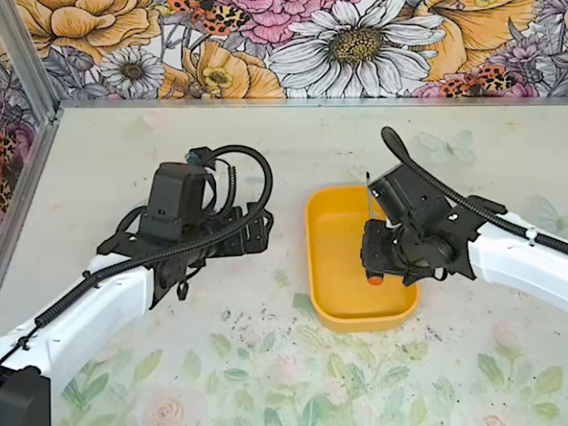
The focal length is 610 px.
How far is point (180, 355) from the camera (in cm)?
90.5
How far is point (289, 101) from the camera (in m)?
1.290
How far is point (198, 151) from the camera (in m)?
0.816
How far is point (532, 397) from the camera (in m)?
0.865
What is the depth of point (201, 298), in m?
0.962
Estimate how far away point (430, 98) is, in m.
1.287
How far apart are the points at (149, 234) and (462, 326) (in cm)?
51.2
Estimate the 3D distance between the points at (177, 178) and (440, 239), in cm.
29.6
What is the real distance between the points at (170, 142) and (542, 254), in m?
0.795
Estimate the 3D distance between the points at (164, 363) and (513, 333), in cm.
52.8
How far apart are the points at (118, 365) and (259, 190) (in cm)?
37.2
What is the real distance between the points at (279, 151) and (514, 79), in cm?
50.8
